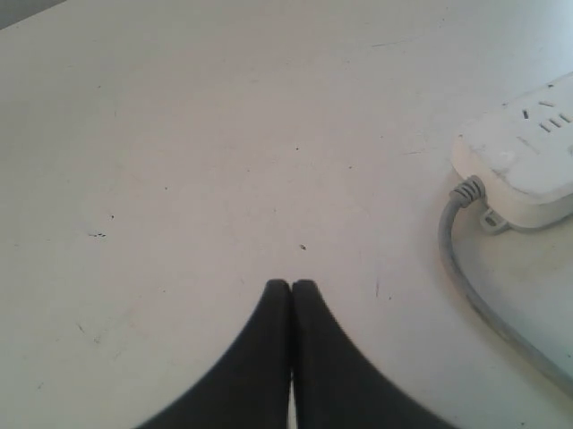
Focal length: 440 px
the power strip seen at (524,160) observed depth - 0.217m
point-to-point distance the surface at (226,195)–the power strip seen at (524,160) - 0.172m
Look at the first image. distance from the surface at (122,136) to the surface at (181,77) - 0.081m
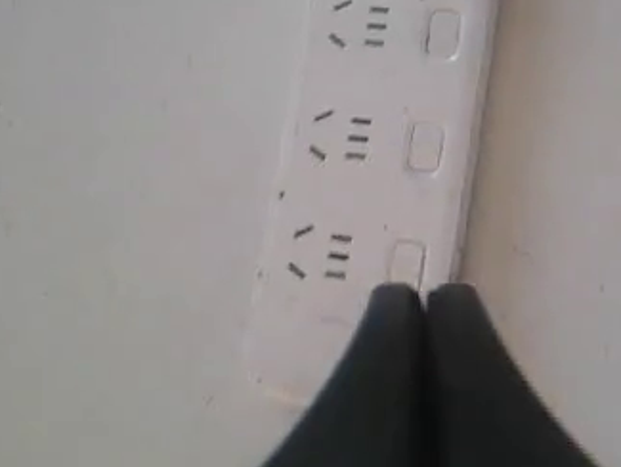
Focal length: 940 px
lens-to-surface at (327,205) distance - 0.342m
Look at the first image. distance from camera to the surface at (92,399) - 0.223m
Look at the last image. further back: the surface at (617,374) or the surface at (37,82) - the surface at (37,82)
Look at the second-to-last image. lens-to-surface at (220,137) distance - 0.332m
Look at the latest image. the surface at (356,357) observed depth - 0.100m
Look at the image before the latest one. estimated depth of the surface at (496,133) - 0.231m
